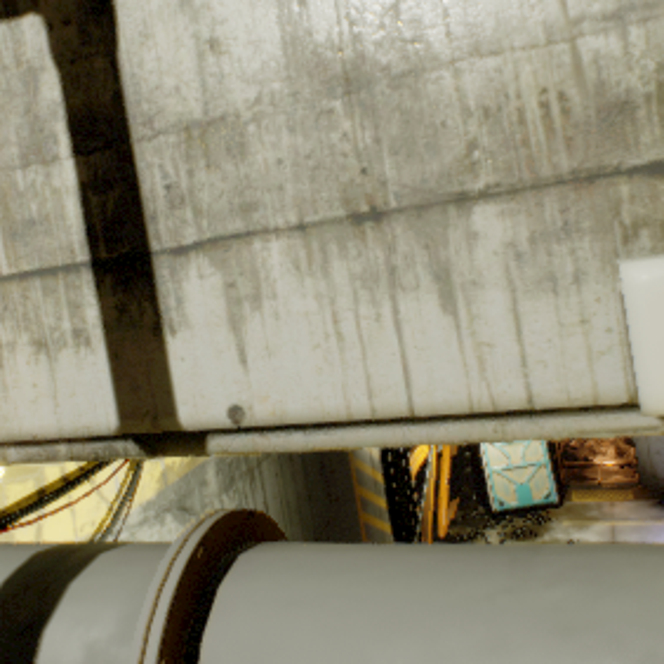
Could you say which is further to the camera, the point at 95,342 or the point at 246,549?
the point at 95,342

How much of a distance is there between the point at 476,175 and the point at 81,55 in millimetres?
1066

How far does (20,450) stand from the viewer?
7.53ft

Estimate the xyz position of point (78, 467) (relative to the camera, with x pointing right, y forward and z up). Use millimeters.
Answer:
(-2209, 6631, -1139)

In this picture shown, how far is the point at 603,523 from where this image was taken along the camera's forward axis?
712 inches

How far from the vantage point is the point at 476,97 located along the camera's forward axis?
5.15 feet

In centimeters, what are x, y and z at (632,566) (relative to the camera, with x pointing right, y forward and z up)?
(49, 129, -37)

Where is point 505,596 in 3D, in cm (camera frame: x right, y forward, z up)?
(28, 129, -42)

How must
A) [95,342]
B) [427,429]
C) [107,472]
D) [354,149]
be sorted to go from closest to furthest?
[354,149], [427,429], [95,342], [107,472]

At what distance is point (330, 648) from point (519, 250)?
85cm

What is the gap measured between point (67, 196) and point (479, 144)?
1.09 metres

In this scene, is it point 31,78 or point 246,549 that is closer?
point 246,549

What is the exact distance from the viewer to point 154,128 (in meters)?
1.84

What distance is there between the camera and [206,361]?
1908 mm

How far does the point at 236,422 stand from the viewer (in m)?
1.91

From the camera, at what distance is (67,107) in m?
1.91

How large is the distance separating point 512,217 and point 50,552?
1.27 metres

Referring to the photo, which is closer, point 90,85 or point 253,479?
point 90,85

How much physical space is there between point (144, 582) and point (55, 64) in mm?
1298

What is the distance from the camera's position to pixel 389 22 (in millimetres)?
1598

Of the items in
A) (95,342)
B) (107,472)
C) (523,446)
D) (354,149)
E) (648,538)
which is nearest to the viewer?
(354,149)

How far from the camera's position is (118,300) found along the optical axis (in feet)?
6.44

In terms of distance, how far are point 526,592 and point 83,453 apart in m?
1.39
